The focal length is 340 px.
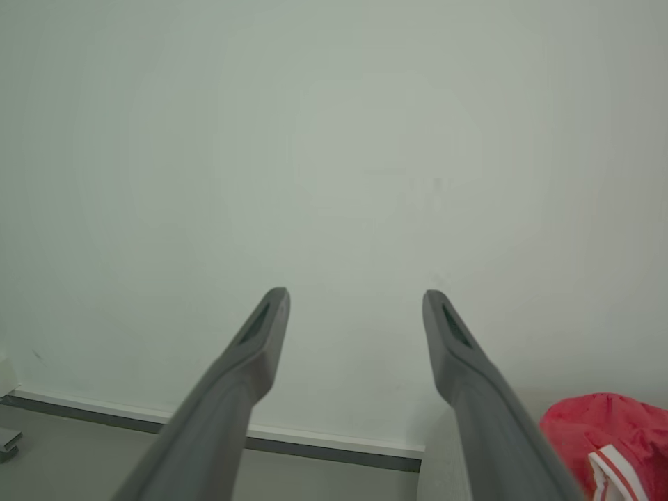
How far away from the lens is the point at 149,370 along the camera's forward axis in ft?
2.427

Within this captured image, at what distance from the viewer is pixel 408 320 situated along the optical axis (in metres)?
0.578

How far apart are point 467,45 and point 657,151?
296mm

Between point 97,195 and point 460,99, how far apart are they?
60.7 centimetres

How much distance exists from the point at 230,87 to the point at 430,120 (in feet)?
0.948

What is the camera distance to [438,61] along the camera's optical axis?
0.436m

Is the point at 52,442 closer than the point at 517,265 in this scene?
No

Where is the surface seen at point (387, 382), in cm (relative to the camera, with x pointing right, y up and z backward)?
(9.9, -24.6, -63.4)

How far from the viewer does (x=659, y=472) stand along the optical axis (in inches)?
8.61

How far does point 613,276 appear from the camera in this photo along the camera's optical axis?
0.486 metres

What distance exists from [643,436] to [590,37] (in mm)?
448

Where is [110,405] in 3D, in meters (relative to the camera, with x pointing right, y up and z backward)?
(-0.507, -0.352, -0.802)

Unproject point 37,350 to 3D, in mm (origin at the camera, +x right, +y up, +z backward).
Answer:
(-660, -223, -787)

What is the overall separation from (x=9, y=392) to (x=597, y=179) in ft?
4.166

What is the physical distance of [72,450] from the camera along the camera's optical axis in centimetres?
75.2

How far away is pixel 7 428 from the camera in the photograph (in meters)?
0.788

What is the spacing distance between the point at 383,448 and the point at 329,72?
2.264 ft

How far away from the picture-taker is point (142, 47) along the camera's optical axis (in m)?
0.506

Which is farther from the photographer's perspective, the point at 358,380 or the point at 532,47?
the point at 358,380

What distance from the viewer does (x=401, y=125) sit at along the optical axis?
47.2cm

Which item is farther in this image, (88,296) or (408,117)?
(88,296)
